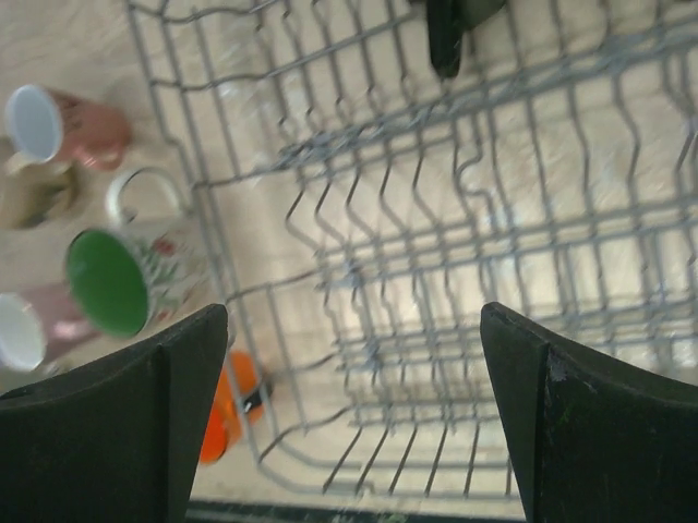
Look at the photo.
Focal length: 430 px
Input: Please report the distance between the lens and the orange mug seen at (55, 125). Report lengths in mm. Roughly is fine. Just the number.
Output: 388
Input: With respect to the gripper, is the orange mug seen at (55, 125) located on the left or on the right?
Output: left
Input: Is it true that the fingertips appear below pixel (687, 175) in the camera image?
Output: yes
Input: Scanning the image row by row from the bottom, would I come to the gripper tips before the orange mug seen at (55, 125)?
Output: yes
